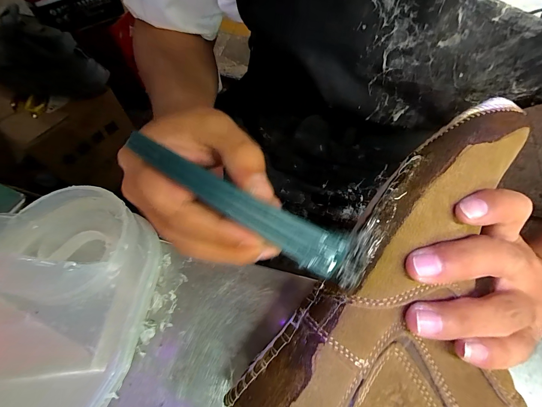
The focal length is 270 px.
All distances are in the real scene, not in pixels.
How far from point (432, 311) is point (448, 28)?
0.548 feet

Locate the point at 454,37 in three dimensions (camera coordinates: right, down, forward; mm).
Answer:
(114, -103, 169)

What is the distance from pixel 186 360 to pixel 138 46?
0.328 m

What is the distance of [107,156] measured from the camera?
2.676 feet

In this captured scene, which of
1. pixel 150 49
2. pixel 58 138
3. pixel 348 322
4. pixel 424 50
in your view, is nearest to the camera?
pixel 348 322

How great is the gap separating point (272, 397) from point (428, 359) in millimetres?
88

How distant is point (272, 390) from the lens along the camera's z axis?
0.149 m

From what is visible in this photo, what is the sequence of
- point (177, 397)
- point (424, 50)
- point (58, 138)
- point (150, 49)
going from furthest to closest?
point (58, 138)
point (150, 49)
point (177, 397)
point (424, 50)

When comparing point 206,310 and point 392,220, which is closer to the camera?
point 392,220

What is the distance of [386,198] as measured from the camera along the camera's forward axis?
0.154 m

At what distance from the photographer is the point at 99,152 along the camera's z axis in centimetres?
76.2

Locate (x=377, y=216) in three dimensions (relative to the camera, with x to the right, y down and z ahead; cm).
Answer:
(6.1, 0.7, 15.5)

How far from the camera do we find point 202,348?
0.225 m

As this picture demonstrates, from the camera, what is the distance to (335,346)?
144 mm

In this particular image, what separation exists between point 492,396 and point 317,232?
4.87 inches

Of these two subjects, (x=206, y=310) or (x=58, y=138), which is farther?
(x=58, y=138)

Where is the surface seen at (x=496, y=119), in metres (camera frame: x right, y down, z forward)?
(0.136, -0.050, 0.163)

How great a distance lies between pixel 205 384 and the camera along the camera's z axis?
0.216 meters

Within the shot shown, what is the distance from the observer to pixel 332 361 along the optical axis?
0.144 m

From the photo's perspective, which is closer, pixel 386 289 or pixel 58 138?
pixel 386 289

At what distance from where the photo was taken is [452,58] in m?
0.180

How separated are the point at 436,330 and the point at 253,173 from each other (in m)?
0.124

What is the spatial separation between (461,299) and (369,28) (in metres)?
0.178
